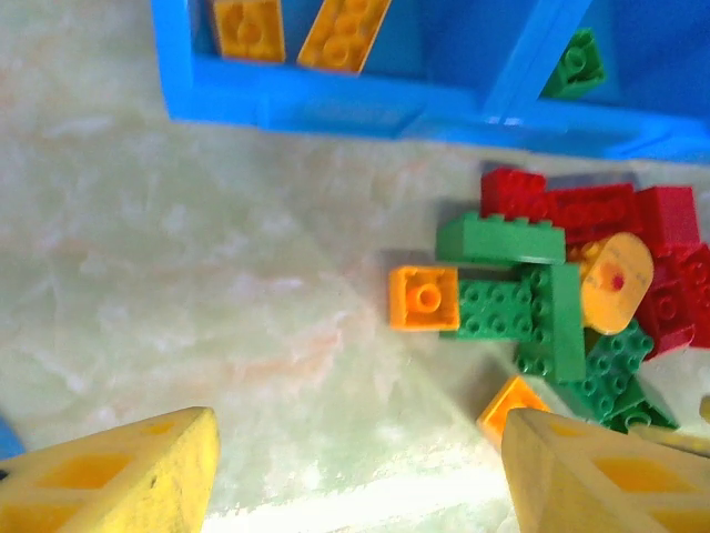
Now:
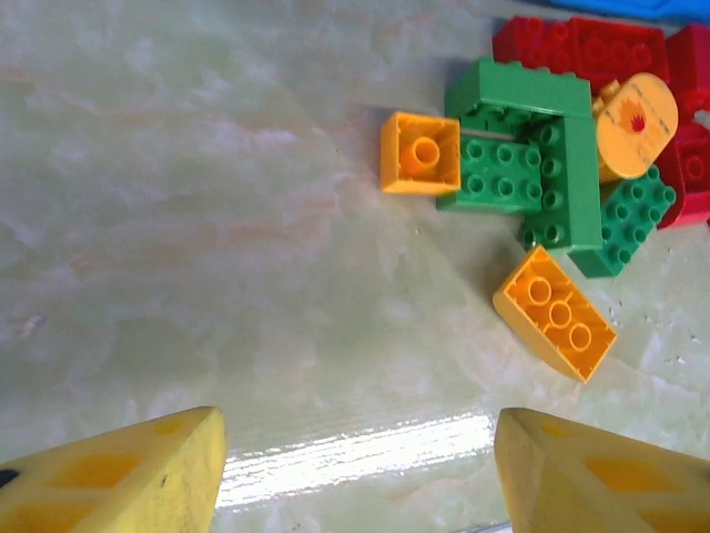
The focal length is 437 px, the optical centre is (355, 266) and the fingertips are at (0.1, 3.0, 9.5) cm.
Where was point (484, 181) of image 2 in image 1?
[480, 321]
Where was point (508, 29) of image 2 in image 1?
[493, 178]
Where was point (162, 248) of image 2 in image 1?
[188, 387]
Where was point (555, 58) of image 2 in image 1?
[535, 206]
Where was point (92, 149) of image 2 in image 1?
[131, 304]
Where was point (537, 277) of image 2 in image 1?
[519, 403]
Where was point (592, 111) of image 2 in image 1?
[573, 263]
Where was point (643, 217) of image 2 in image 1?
[623, 366]
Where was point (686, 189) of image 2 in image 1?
[660, 330]
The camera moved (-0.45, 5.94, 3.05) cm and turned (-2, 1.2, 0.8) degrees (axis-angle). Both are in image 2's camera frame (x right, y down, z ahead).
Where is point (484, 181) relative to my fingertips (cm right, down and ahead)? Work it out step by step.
In image 1: (480, 321)
Lens distortion: small
With the camera's turn undone = (480, 321) rotated by (2, -1.2, -0.8) degrees = (470, 304)
Disparity in y = 304 - 181 = 123 px
Pixels from centre = 304 - 266 = 38 px
Depth = (focal length * move down - pixels from centre * move ahead) / disparity = (437 * 5.94 - 38 * 3.05) / 123 = (2595.78 - 115.9) / 123 = 2479.88 / 123 = 20.2 cm
Right of the camera = (x - centre x) * depth / focal length = (484 - 355) * 20.2 / 437 = 6.0 cm
Down from the camera = (y - centre y) * depth / focal length = (181 - 266) * 20.2 / 437 = -3.9 cm
From the fingertips = (right, down, depth) - fingertips = (6.0, -3.9, 20.2) - (0.1, 3.0, 9.5) = (5.9, -6.9, 10.7) cm
Between the fingers? no
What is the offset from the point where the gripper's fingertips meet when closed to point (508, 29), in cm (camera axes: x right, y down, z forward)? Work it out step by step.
In image 1: (493, 178)
Lens distortion: small
With the camera's turn undone = (493, 178) rotated by (2, -1.2, -0.8) degrees = (483, 161)
Disparity in y = 161 - 29 = 132 px
Pixels from centre = 161 - 266 = -105 px
Depth = (focal length * move down - pixels from centre * move ahead) / disparity = (437 * 5.94 - (-105) * 3.05) / 132 = (2595.78 - (-320.25)) / 132 = 2916.03 / 132 = 22.1 cm
Right of the camera: about 7.9 cm
Down from the camera: about -12.1 cm
From the fingertips = (right, down, depth) - fingertips = (7.9, -12.1, 22.1) - (0.1, 3.0, 9.5) = (7.8, -15.1, 12.6) cm
Between the fingers? no
